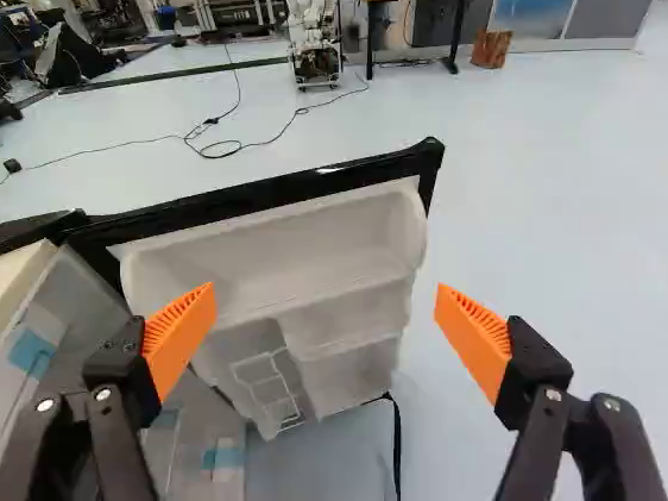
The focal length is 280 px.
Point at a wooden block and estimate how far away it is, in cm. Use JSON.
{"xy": [490, 45], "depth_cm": 283.3}
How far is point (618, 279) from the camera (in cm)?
108.8
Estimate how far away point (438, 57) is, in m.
3.239
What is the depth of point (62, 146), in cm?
245.1
